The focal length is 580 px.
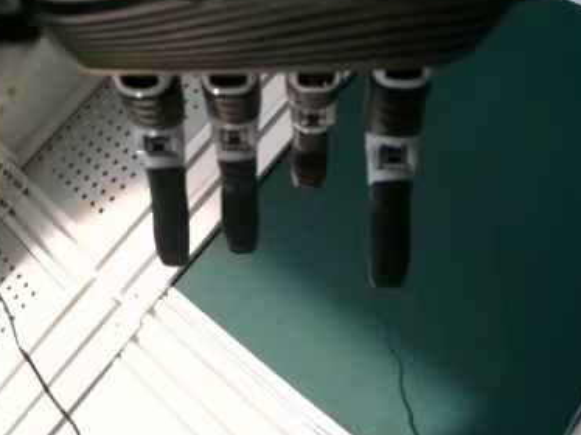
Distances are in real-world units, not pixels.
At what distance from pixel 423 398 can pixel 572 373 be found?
15.9 cm

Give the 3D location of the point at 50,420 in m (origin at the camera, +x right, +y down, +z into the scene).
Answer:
(-0.303, 0.258, 0.679)

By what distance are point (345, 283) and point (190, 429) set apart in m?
0.248

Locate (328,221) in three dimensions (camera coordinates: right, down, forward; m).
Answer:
(0.048, 0.005, 0.720)

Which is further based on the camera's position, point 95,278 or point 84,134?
point 84,134

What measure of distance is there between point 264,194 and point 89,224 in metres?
0.258

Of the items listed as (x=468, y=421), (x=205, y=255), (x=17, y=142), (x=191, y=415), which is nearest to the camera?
(x=468, y=421)

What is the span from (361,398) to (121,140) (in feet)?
1.693

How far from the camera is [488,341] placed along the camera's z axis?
0.600 meters

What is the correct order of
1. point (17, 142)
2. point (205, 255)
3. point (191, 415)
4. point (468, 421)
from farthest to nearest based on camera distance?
point (17, 142) → point (205, 255) → point (191, 415) → point (468, 421)

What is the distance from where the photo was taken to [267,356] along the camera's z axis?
66.1cm

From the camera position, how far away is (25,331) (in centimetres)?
74.3

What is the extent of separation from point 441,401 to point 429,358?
0.162ft

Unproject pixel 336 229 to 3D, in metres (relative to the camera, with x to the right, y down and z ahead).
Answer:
(0.057, 0.014, 0.712)

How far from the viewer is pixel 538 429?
1.785 ft

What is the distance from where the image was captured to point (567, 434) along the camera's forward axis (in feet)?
1.709

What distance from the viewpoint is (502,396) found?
1.873ft

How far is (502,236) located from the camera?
0.644 meters

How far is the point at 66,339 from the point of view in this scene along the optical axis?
723 millimetres

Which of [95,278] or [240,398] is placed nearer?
[240,398]

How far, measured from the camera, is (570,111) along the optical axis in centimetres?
68.5

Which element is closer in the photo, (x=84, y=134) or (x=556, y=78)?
(x=556, y=78)

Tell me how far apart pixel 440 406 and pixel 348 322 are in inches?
5.47
